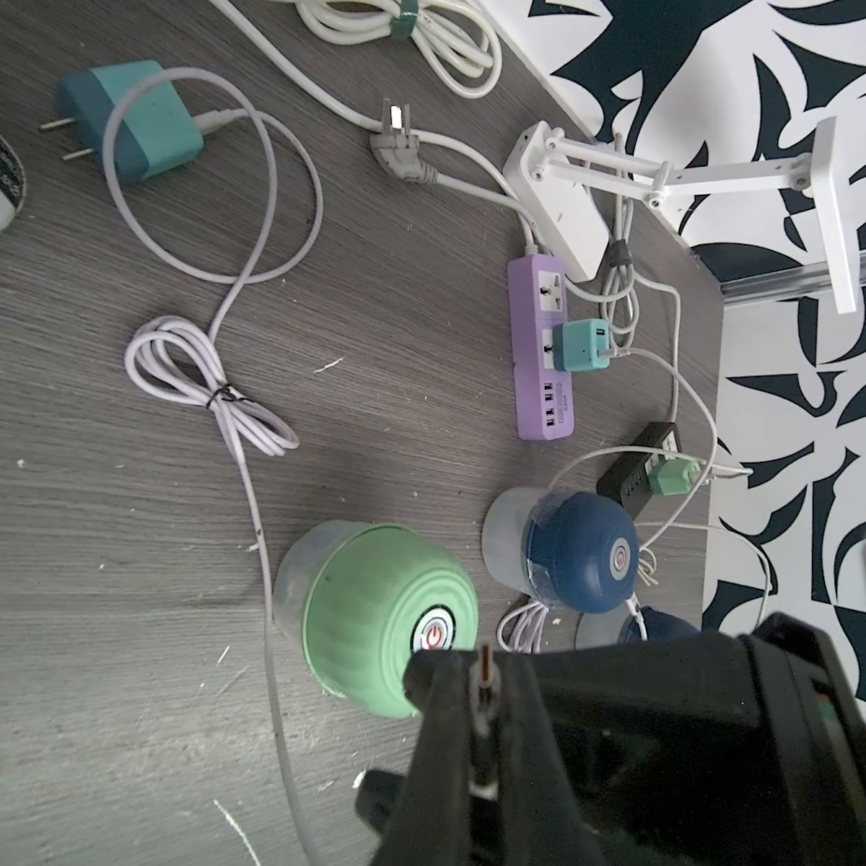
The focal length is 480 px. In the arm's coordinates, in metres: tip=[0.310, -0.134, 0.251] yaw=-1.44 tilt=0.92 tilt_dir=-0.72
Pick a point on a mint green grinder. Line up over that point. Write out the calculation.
Mint green grinder: at (377, 615)
Going straight down, the gripper lands at: (170, 544)
Offset right in the image ~ 0.059 m
Offset up in the image ~ -0.025 m
Image right, in the arm's axes = (cos(yaw), sin(yaw)) = (cos(-1.44), sin(-1.44)) = (0.130, -0.991)
Image up, in the arm's axes = (-sin(yaw), cos(yaw)) = (0.991, 0.130)
Move = offset right * image right + offset up * image up = 0.059 * (0.130, -0.991) + (-0.025) * (0.991, 0.130) = (-0.017, -0.062) m
Target = tip + move = (0.310, -0.134) + (-0.017, -0.062) = (0.293, -0.196) m
Length of the move = sqrt((-0.017)**2 + (-0.062)**2) = 0.064 m
Lined up already (within 0.02 m)? 0.064 >= 0.02, so no
